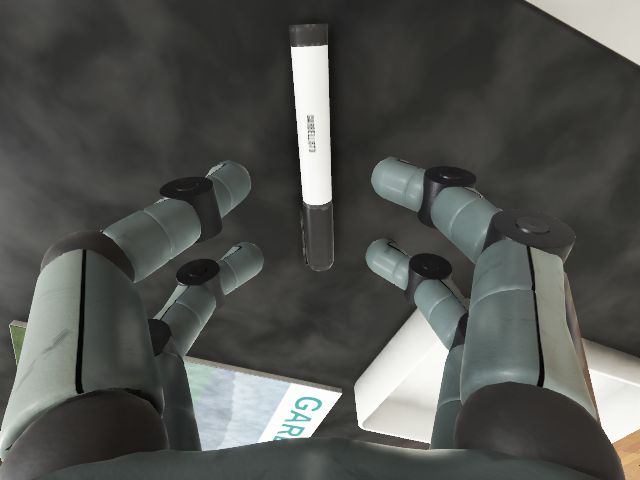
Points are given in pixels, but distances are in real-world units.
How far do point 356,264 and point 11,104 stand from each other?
0.705 feet

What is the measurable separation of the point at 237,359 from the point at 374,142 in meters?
0.22

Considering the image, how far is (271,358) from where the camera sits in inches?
11.38

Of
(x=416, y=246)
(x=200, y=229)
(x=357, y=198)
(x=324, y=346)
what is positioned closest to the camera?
(x=200, y=229)

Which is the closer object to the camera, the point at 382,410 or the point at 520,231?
the point at 520,231

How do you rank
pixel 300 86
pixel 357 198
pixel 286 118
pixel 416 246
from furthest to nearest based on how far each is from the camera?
pixel 416 246 → pixel 357 198 → pixel 286 118 → pixel 300 86

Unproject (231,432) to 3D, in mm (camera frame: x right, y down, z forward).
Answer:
(-94, 205, 348)

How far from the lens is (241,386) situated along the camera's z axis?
0.30m

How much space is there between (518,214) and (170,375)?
101mm

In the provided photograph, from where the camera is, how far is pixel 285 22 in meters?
0.15

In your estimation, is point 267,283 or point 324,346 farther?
point 324,346

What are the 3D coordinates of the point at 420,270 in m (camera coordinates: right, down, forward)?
(0.038, 0.012, 0.123)

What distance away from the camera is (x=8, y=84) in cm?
16.4

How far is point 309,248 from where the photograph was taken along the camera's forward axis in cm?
20.5

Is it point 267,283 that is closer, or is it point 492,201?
point 492,201

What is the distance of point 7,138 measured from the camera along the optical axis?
0.18 metres

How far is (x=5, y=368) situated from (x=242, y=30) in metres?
0.35

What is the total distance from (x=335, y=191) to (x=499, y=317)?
152 millimetres

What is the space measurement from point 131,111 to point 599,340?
393 millimetres

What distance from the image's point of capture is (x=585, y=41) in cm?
15.9

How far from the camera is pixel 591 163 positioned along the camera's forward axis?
19.3cm

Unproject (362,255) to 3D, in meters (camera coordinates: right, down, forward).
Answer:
(0.030, 0.011, 0.228)

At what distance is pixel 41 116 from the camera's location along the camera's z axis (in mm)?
172
